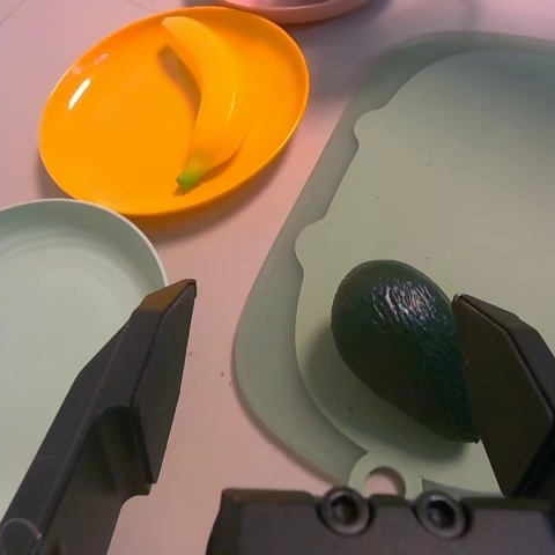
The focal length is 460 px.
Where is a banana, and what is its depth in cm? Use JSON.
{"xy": [219, 132], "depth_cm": 32.9}
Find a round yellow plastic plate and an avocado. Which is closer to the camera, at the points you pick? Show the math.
Round yellow plastic plate: pixel (120, 110), depth ≈ 37.6 cm
Avocado: pixel (429, 376), depth ≈ 19.8 cm
Depths: 19.8 < 37.6
Closer to the camera: avocado
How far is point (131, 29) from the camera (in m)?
0.39
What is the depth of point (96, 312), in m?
0.30
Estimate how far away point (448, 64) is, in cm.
34.1
